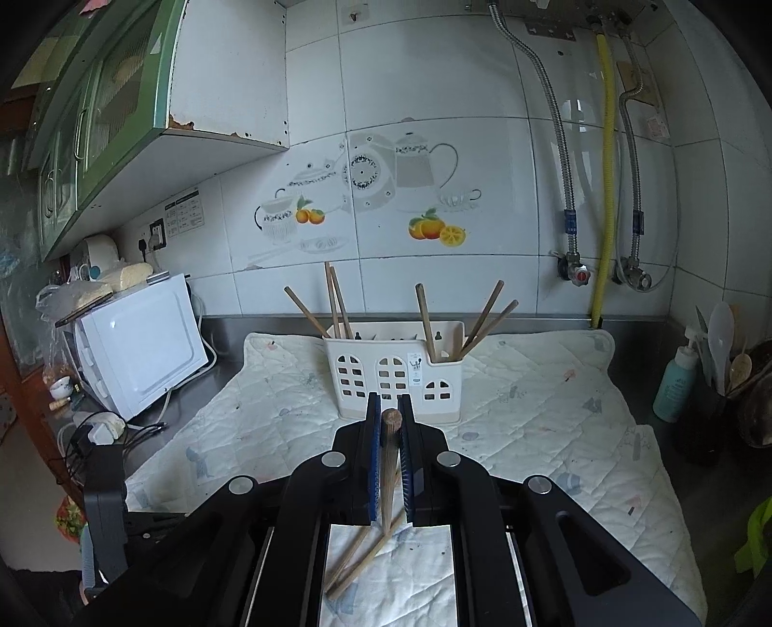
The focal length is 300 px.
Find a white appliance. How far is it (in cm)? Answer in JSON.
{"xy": [138, 345], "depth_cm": 47.5}
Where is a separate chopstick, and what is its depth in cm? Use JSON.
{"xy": [325, 333], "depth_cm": 41.7}
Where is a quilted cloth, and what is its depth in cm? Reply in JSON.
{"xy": [543, 408], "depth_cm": 42.0}
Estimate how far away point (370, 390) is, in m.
0.425
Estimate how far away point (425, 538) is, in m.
0.251
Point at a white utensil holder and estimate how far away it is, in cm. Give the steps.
Position in the image: (390, 362)
Opposite edges: (332, 373), (461, 373)
Span in the image = 461 - 332 = 129 px
Physical span ~ 18.6 cm
Depth = focal length * physical span / span in the image = 300 * 18.6 / 129 = 43.3 cm
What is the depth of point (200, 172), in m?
0.494
